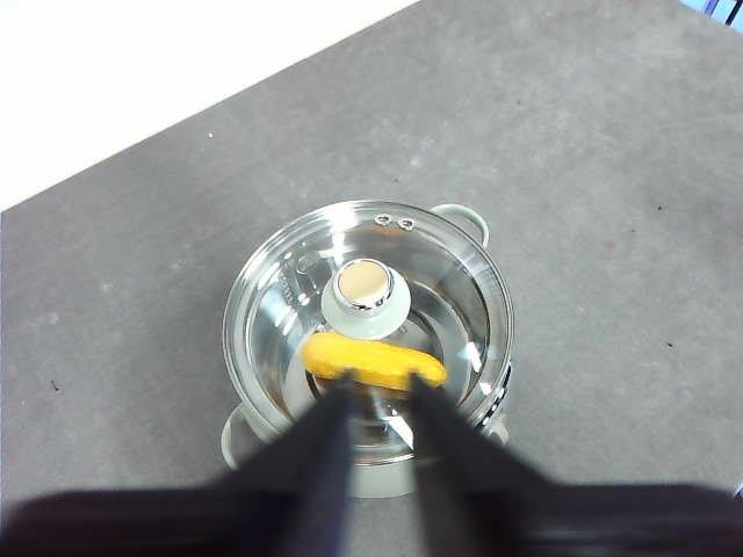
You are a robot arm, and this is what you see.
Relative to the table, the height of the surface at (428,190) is 0.0 in.
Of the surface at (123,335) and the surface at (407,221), the surface at (407,221) is higher.
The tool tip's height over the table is 16.0 in.
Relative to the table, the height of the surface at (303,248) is 5.2 in.
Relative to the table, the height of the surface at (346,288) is 7.6 in.
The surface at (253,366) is 5.1 in above the table.
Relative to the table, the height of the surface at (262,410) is 5.5 in.
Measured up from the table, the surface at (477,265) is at 5.3 in.
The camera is 21.0 in above the table.
